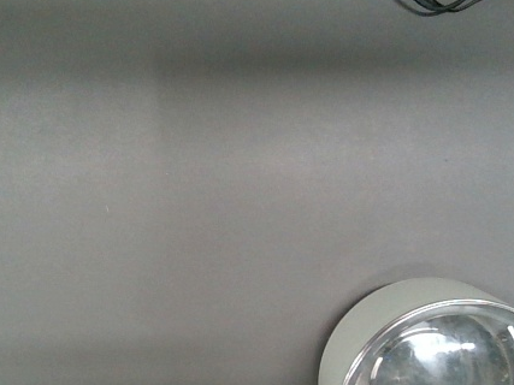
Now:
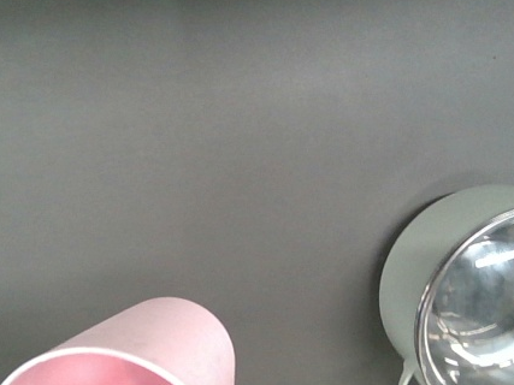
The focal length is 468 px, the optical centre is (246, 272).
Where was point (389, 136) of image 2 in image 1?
[341, 221]
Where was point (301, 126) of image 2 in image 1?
[258, 202]
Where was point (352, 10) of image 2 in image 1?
[313, 105]
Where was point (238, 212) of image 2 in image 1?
[191, 275]
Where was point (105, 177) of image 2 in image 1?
[70, 226]
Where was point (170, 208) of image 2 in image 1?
[126, 263]
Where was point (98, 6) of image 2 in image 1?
[87, 78]
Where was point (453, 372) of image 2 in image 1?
out of view
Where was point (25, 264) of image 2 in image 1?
out of view
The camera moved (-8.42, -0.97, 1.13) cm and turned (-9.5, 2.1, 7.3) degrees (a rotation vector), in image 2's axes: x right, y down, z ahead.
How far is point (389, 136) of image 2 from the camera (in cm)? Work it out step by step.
Same point in image 1: (341, 221)
Lens distortion: small
Corrected for the turn = (341, 221) rotated by (9.5, -2.1, -7.3) degrees = (314, 130)
Parallax in x = 314 − 389 = -75 px
Pixels from centre = 314 − 246 = 68 px
Depth = (focal length × move right − pixels from centre × move ahead) ÷ parallax = (468 × (-8.42) − 68 × 1.13) ÷ (-75) = (-3940.56 − 76.84) ÷ (-75) = -4017.4 ÷ (-75) = 53.6 cm
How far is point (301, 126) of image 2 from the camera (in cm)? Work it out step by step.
Same point in image 1: (258, 202)
Lens distortion: small
Corrected for the turn = (258, 202) rotated by (9.5, -2.1, -7.3) degrees = (227, 120)
Parallax in x = 227 − 301 = -74 px
Pixels from centre = 227 − 246 = -19 px
Depth = (focal length × move right − pixels from centre × move ahead) ÷ parallax = (468 × (-8.42) − (-19) × 1.13) ÷ (-74) = (-3940.56 − (-21.47)) ÷ (-74) = -3919.09 ÷ (-74) = 53.0 cm
